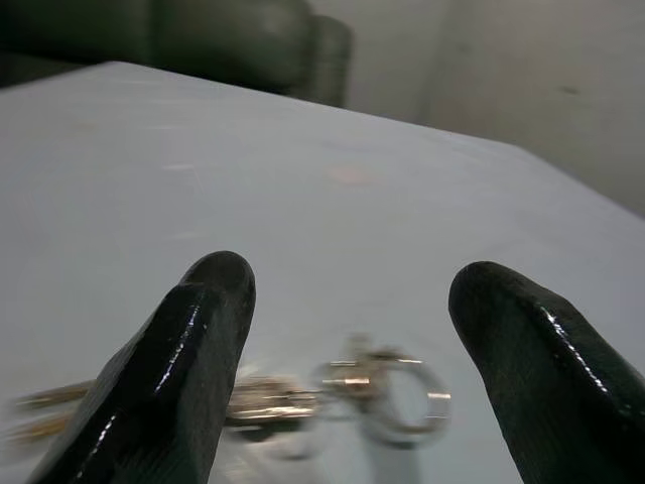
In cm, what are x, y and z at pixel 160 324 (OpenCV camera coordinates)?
(-2.7, 1.4, 6.6)

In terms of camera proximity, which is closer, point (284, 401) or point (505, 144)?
point (284, 401)

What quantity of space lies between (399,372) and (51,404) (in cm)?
14.7

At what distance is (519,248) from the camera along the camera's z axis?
14.94 inches

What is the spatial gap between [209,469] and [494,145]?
0.855 metres

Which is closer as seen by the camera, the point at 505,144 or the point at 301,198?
the point at 301,198

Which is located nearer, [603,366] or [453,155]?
[603,366]

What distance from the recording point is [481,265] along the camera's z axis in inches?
3.65

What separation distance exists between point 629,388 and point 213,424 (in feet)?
0.214

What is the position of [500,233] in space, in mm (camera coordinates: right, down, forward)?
(172, -7, 402)

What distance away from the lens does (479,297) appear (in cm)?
8.9

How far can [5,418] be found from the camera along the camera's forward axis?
14.5cm

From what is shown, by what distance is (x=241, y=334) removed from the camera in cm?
9.2

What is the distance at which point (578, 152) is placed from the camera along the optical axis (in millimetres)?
837

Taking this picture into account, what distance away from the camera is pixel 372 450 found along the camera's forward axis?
163mm

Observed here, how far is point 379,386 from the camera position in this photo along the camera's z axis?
0.625 feet

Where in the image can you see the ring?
(408, 404)

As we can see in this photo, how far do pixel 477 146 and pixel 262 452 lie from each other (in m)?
0.765
